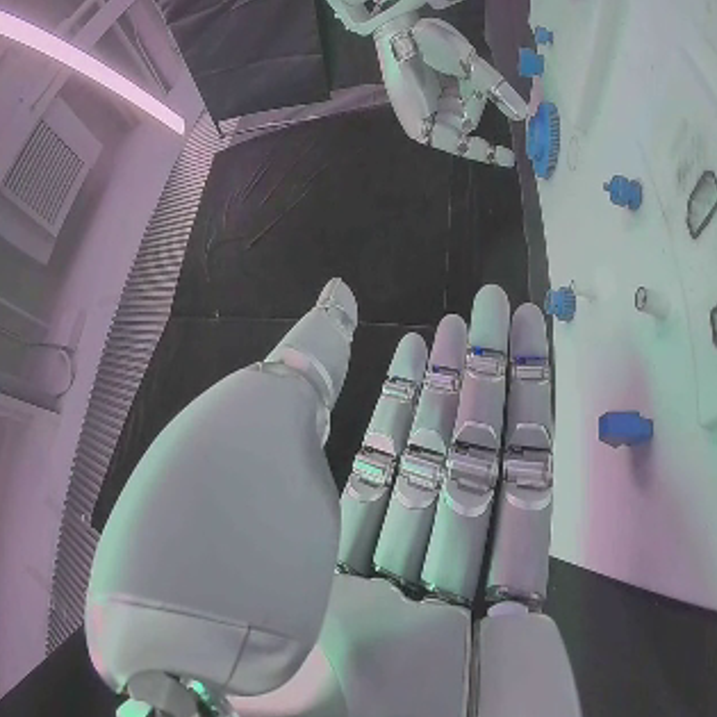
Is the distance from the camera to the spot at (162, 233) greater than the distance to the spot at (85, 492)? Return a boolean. True
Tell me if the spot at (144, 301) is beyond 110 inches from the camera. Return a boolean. False
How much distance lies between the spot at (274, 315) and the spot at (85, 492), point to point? 45.1 inches
